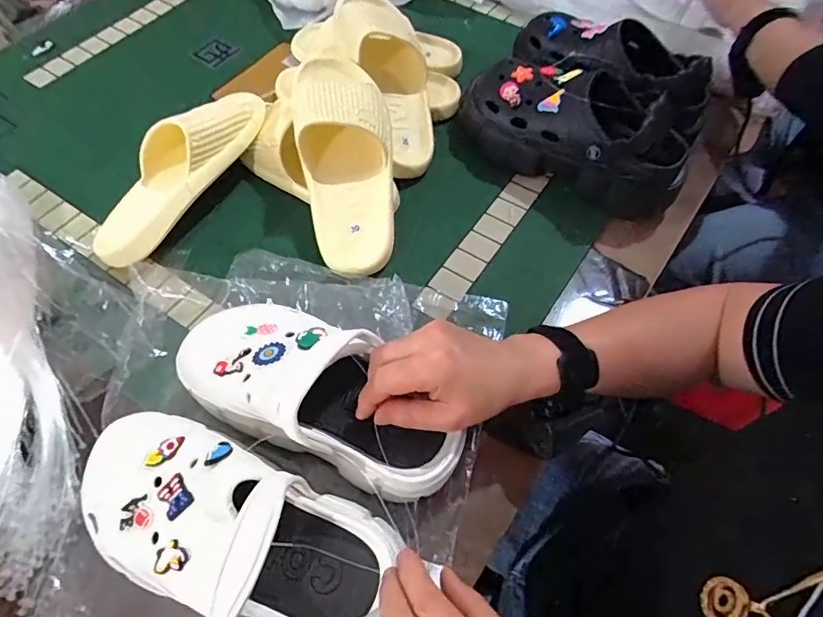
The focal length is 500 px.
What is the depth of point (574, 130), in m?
0.535
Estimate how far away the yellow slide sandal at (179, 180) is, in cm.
55.3
